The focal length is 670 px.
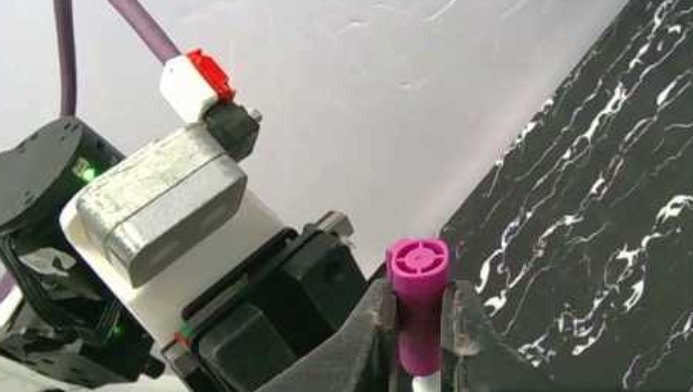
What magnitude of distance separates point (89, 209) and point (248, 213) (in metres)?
0.059

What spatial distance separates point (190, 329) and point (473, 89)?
548mm

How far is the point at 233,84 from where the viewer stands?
2.204ft

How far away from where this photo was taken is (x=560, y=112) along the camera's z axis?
664 mm

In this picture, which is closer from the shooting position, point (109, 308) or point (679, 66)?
point (109, 308)

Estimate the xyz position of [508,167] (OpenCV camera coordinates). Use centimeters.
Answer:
(17.3, -3.0, 69.2)

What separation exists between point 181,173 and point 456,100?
1.808 feet

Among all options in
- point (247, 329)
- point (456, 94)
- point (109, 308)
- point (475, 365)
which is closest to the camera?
point (475, 365)

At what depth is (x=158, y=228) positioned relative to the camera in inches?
7.54

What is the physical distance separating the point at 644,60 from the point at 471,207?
23.2cm

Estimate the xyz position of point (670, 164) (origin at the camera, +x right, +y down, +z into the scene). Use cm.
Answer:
(26.1, -2.6, 50.2)

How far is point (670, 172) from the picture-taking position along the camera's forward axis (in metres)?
0.497

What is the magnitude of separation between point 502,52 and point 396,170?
0.172m

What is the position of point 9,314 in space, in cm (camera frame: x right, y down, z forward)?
(-18.1, 6.5, 39.3)

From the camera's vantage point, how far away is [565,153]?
24.47 inches

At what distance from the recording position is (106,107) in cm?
66.1

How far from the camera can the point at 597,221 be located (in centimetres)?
54.0

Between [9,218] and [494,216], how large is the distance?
49.1 cm

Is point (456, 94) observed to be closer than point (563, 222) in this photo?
No

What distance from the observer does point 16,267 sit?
263 mm

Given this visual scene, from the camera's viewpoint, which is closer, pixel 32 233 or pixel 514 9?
pixel 32 233

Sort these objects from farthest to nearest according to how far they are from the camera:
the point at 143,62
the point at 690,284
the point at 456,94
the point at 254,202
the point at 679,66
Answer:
the point at 456,94 → the point at 143,62 → the point at 679,66 → the point at 690,284 → the point at 254,202

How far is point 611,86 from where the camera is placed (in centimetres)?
61.8
